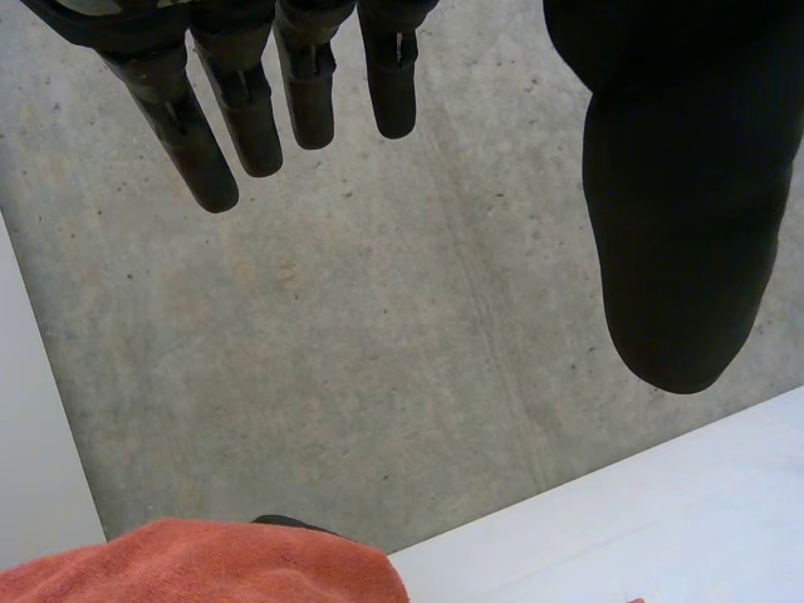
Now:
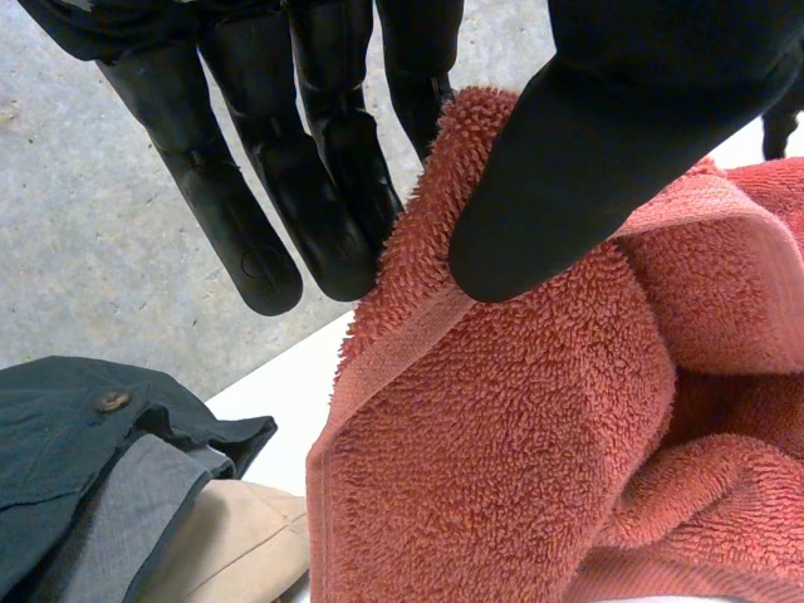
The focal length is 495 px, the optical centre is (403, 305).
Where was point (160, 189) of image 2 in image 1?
[384, 349]
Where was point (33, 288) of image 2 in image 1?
[264, 420]
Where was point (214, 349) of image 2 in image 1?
[396, 508]
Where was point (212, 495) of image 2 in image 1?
out of view
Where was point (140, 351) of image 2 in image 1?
[332, 495]
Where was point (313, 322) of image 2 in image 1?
[495, 500]
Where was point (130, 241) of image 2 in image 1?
[349, 392]
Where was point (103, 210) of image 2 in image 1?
[335, 361]
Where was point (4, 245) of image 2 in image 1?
[254, 379]
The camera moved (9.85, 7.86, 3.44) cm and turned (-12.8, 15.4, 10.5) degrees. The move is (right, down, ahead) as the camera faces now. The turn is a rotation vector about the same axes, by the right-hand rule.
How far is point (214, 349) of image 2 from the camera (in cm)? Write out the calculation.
Match in image 1: (396, 508)
Lens distortion: small
Without the rotation = (396, 508) rotated by (12.8, -15.4, -10.5) degrees = (291, 402)
Shift in x = 291 − 214 = 77 px
Pixels from centre = 291 − 403 = -112 px
Depth = (focal length × move right − pixels from centre × move ahead) ÷ shift = (495 × 9.85 − (-112) × 3.44) ÷ 77 = (4875.75 − (-385.28)) ÷ 77 = 5261.03 ÷ 77 = 68.3 cm
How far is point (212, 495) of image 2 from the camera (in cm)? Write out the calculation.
Match in image 1: out of view, so can't triangulate
Depth ≈ 27.7 cm
